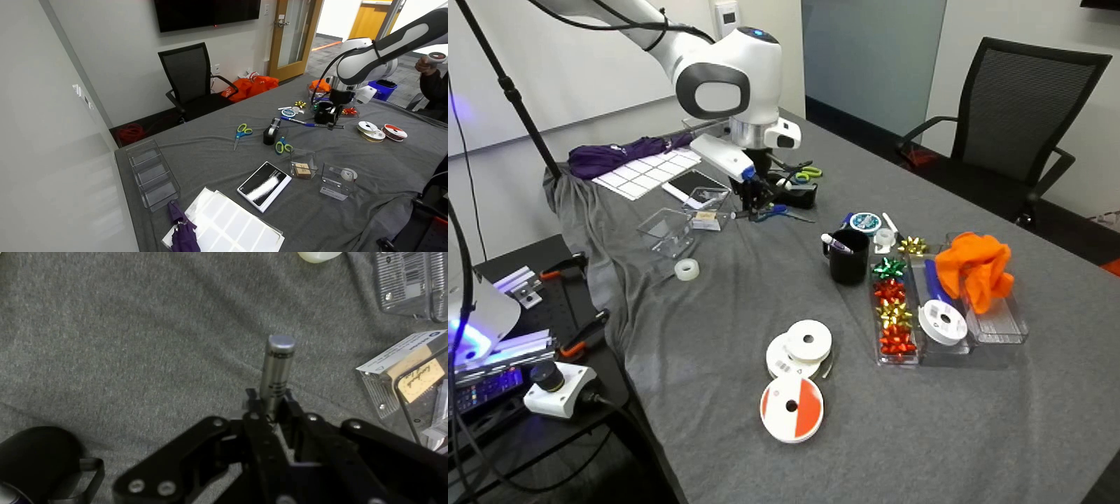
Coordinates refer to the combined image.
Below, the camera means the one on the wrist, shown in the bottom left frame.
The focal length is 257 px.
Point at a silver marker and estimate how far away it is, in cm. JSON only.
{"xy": [276, 371], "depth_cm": 14.3}
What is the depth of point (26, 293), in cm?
24.9
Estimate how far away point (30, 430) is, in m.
0.259
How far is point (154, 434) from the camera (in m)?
0.295
